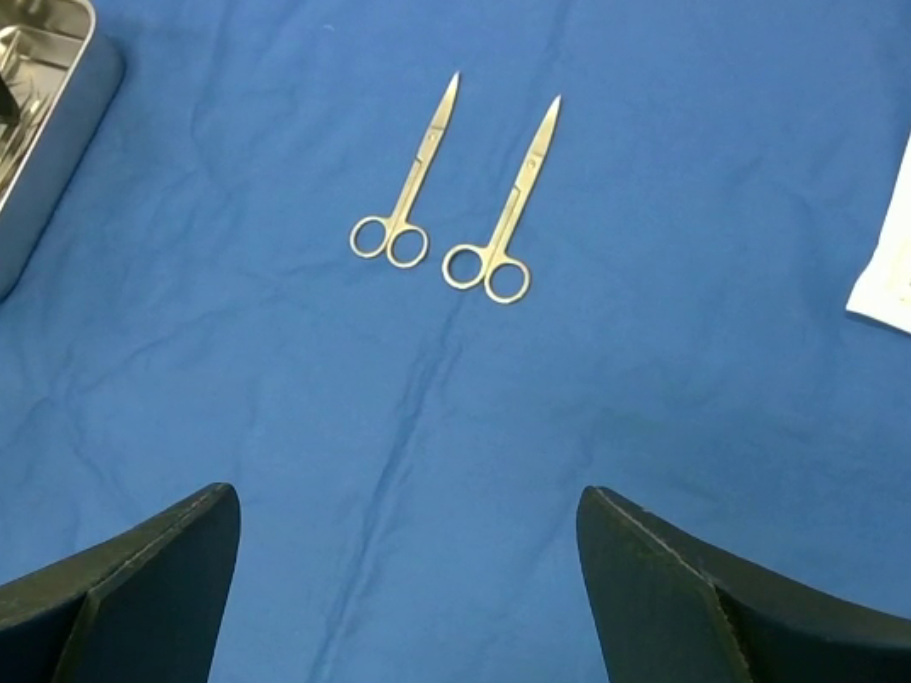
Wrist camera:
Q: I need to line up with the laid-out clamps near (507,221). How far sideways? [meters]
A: About 0.062 meters right, I think.
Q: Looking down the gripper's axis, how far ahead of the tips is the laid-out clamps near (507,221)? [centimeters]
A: Approximately 26.1 centimeters.
